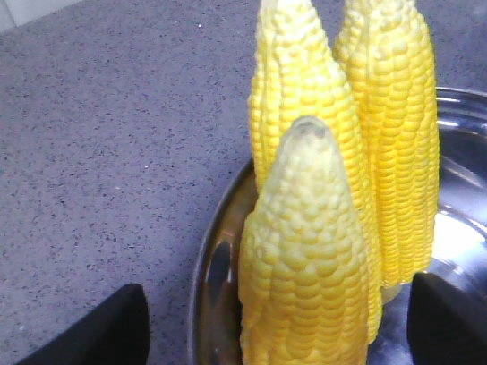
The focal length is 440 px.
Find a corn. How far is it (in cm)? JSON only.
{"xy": [303, 272], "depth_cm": 12.5}
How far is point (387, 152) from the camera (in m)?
0.189
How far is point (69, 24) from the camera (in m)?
0.433
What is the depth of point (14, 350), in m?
0.285
